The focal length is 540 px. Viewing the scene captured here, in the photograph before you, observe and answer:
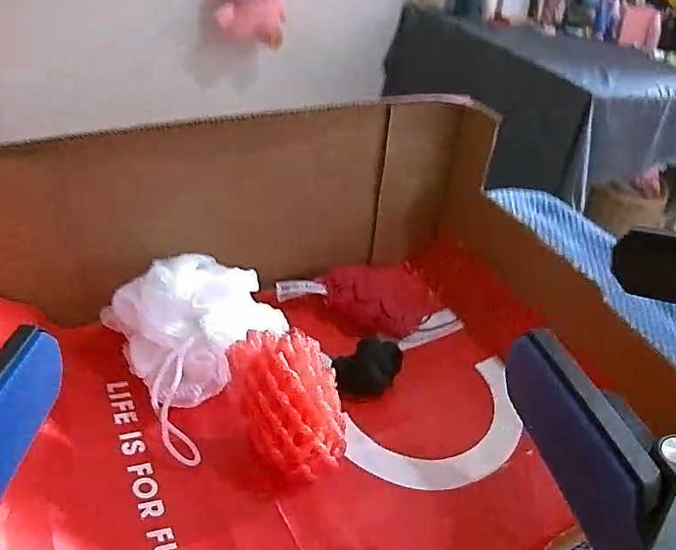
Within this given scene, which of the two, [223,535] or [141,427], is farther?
[141,427]

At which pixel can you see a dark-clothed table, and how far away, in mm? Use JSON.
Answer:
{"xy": [575, 89], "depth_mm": 876}

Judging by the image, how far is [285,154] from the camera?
33.4cm

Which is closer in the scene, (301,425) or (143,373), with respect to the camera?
(301,425)

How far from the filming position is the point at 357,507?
0.269 meters

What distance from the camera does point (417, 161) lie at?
0.390 meters

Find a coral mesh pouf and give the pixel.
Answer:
(290, 410)

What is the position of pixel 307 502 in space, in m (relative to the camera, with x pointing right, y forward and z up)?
(-0.013, 0.268, -0.120)

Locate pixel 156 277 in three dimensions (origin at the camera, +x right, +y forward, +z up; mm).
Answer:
(-101, 293, -3)

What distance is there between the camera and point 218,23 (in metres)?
1.079

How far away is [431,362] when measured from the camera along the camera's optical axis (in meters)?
0.363

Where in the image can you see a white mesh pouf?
(186, 318)

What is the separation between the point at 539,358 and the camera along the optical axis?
0.337 ft

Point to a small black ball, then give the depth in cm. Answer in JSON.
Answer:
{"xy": [371, 365], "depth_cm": 31.8}

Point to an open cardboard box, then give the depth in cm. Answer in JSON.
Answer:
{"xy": [199, 198], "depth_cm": 32.4}

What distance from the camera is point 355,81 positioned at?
140.9cm

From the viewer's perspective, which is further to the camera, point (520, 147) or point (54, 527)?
point (520, 147)

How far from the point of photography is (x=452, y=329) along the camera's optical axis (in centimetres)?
38.9

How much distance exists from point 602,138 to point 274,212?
80.0 cm

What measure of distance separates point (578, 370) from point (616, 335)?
0.247 meters

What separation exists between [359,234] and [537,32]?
112.3 centimetres

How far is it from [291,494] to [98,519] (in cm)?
9.9
